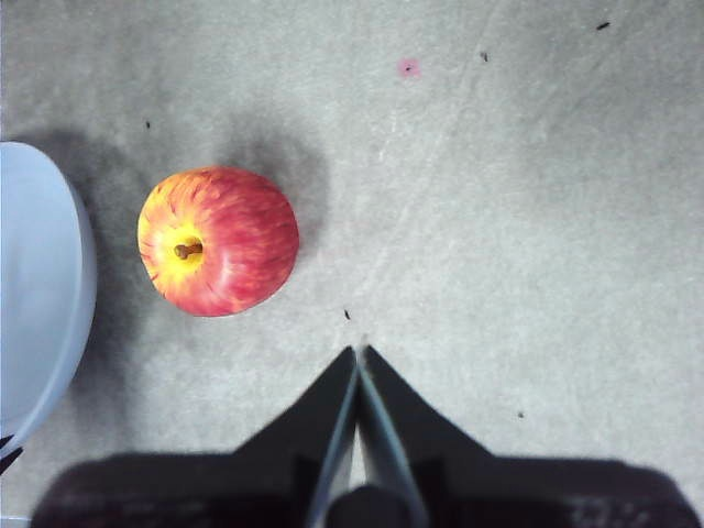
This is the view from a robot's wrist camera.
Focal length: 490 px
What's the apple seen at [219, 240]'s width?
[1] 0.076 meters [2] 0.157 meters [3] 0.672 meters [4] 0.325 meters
1
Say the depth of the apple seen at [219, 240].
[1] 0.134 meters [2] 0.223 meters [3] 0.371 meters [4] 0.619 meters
2
